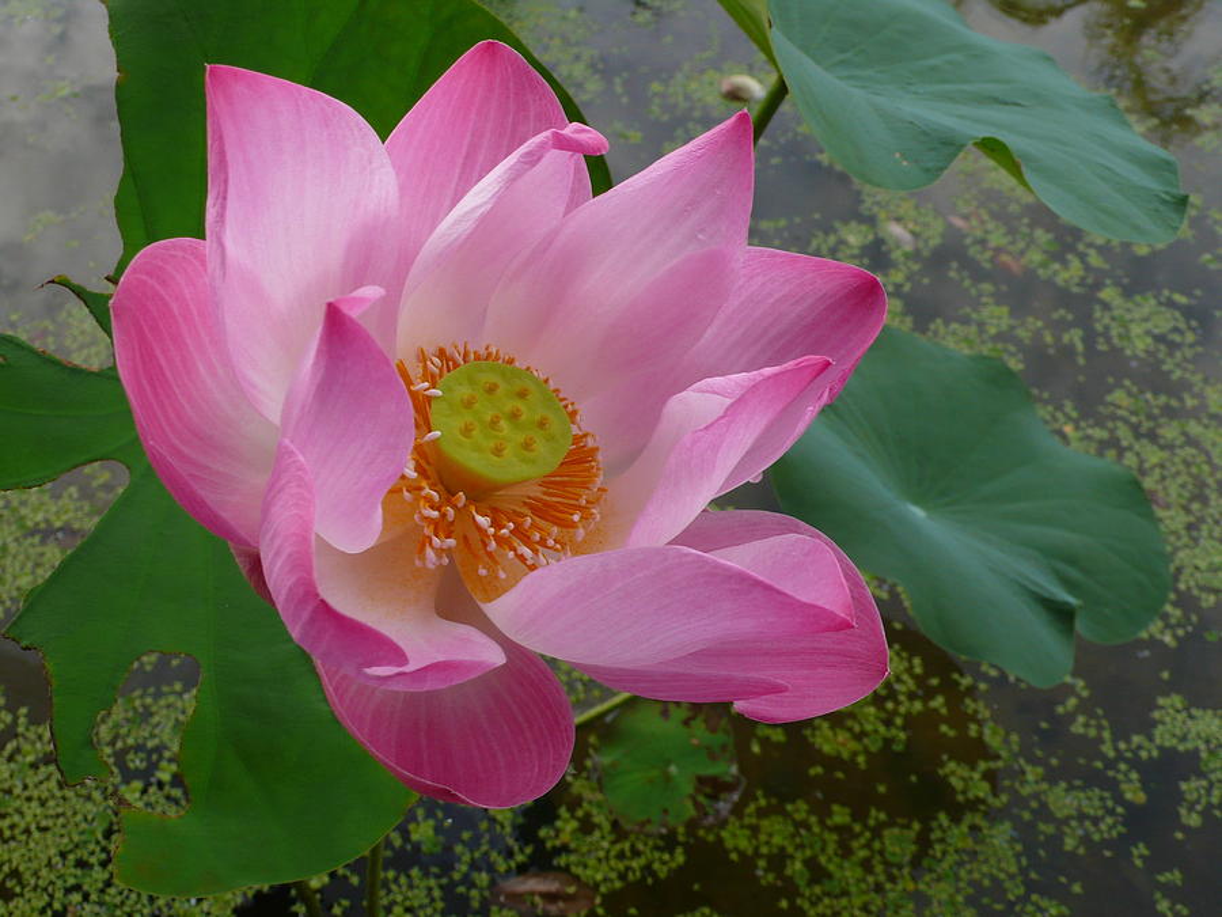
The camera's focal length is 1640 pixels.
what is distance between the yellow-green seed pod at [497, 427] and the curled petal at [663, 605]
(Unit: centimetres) 8.4 cm.
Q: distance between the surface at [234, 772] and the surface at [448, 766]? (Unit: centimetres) 8.1 cm.
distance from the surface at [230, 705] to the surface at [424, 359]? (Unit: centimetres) 10.1 cm.
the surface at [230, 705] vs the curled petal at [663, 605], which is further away The surface at [230, 705].
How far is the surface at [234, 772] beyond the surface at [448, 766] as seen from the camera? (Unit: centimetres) 5.5 cm.
